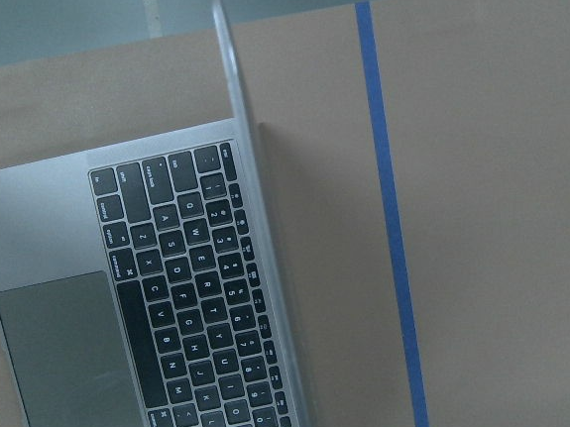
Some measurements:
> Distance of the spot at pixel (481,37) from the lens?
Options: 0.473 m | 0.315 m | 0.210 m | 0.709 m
0.315 m
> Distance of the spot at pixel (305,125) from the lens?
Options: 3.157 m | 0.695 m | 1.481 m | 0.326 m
0.326 m
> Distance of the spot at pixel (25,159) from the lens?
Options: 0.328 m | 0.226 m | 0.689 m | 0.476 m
0.328 m
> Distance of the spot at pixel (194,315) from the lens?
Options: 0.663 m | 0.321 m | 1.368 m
0.321 m
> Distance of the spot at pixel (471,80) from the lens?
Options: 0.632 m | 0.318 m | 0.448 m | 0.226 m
0.318 m
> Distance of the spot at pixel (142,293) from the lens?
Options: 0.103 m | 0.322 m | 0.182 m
0.322 m
